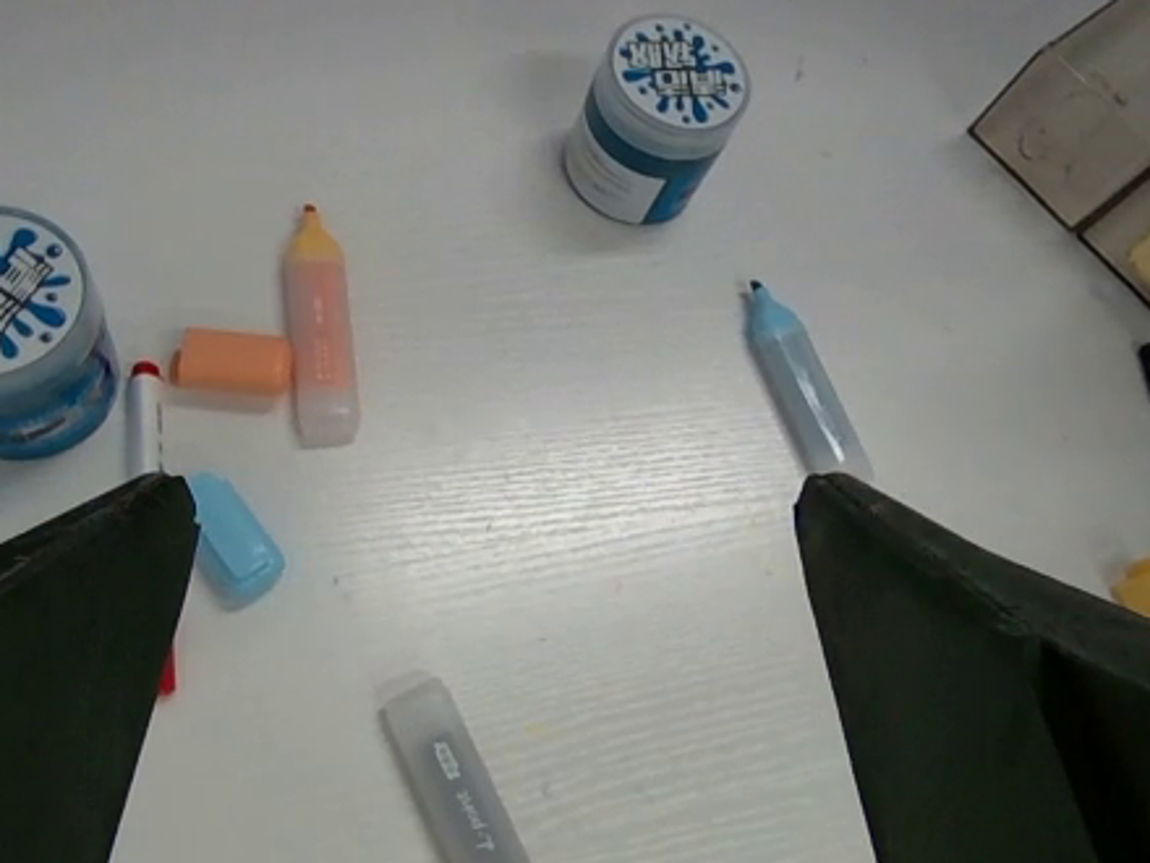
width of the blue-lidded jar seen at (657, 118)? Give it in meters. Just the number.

0.063

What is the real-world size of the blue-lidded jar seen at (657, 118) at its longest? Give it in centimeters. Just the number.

8.9

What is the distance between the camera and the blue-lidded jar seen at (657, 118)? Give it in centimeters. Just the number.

41.2

